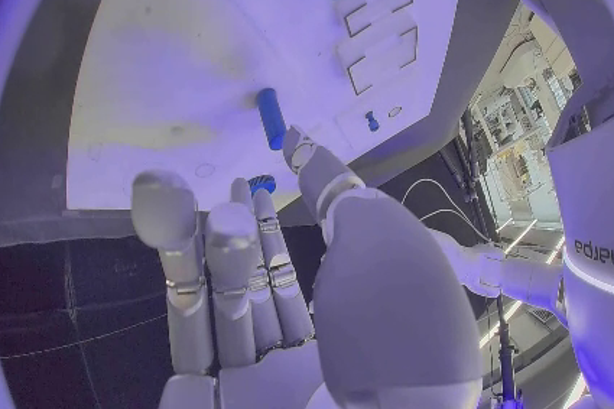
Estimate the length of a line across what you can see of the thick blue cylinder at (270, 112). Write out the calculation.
True span ≈ 4.3 cm
Endpoints: (264, 90), (280, 147)
Span in pixels = √((280 - 264)² + (147 - 90)²) = 59 px
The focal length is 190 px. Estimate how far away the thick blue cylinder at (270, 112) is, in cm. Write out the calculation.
Depth = focal length × true span / span in pixels = 190 × 4.3 / 59 = 13.8 cm
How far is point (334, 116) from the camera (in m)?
0.222
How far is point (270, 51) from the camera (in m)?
0.117
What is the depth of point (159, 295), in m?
0.553
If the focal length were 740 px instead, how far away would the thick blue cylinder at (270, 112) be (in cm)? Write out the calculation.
Depth = focal length × true span / span in pixels = 740 × 4.3 / 59 = 53.9 cm
